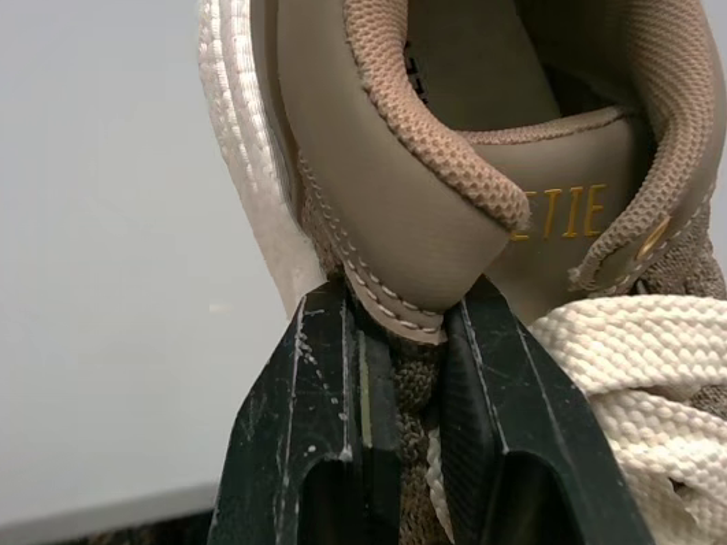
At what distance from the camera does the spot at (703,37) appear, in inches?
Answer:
around 3.3 inches
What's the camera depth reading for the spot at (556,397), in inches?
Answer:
around 2.6 inches
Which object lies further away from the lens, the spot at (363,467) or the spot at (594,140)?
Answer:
the spot at (594,140)
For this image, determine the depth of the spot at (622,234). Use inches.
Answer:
around 3.2 inches
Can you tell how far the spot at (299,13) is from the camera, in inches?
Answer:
around 2.8 inches
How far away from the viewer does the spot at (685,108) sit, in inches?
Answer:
around 3.2 inches
